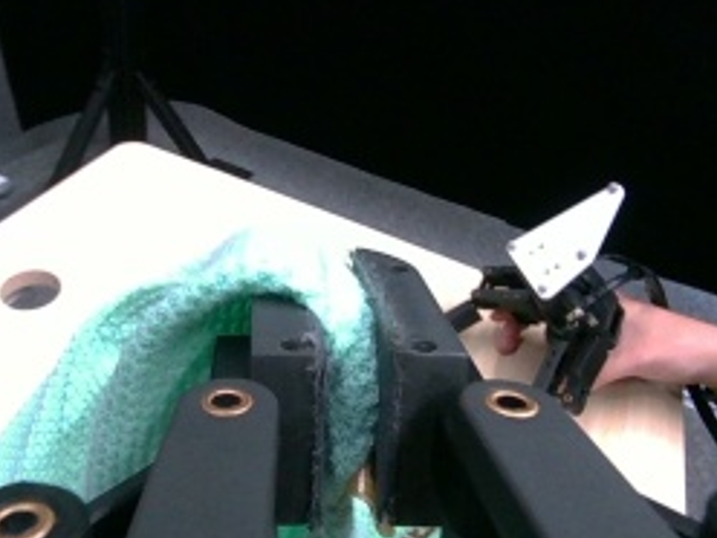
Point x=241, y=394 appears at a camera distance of 2.8 inches.
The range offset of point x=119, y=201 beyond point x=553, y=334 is 5.0 inches.
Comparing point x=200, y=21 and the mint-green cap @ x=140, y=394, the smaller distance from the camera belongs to the mint-green cap @ x=140, y=394.
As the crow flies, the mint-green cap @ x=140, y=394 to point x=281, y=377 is 1.6 inches.
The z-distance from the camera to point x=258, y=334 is 3.3 inches.
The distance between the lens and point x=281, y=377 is 3.1 inches.
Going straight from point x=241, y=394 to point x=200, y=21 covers 72.0 inches.
